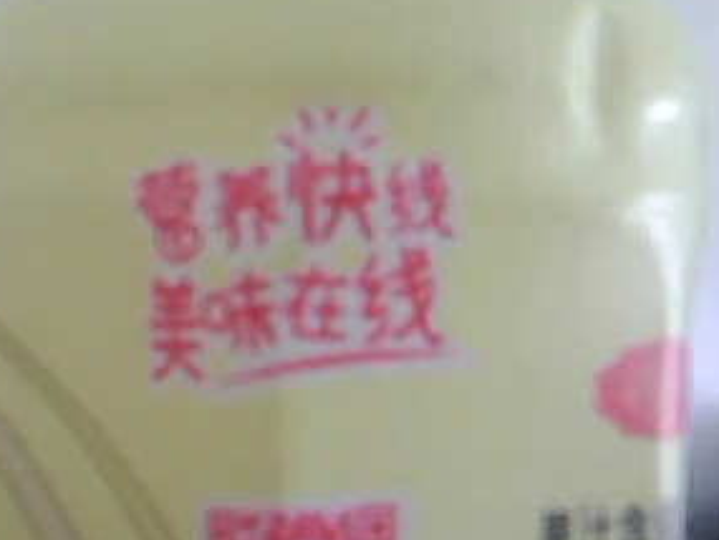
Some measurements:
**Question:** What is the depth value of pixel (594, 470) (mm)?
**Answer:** The camera is 88 millimetres from pixel (594, 470).

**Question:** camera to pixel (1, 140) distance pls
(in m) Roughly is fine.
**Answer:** Roughly 0.09 metres from the viewpoint.

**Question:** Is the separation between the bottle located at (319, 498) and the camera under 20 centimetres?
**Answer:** Yes

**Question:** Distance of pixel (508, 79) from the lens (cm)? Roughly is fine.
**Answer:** 9 centimetres from the camera.

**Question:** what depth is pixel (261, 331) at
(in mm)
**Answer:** 81 millimetres.

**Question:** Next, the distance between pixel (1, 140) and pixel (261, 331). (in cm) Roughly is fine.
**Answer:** It comes to 2 centimetres.

